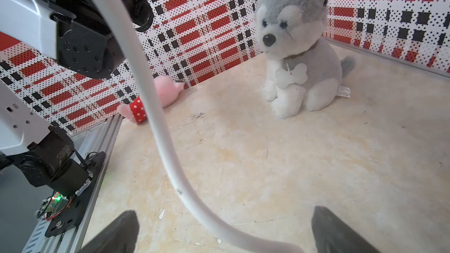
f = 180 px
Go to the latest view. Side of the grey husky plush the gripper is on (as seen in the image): left
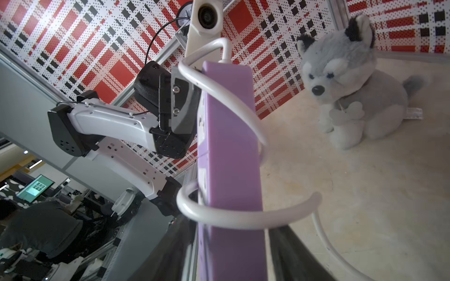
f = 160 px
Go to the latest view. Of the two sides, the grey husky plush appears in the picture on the right.
